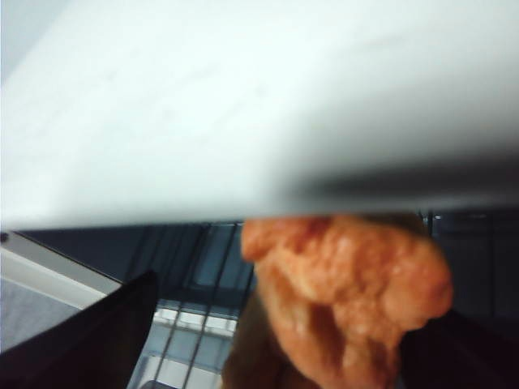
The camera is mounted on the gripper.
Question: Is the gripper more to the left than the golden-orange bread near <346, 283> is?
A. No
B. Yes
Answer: B

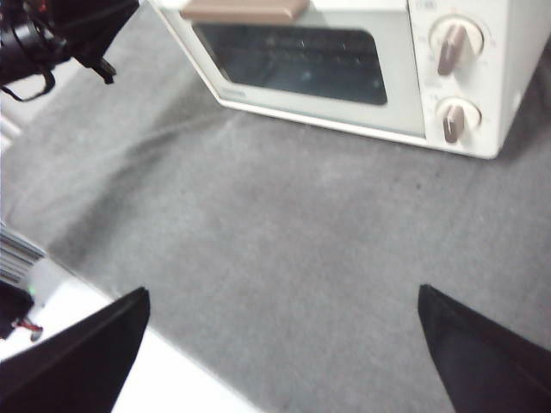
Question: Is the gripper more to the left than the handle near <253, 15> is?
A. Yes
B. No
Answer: B

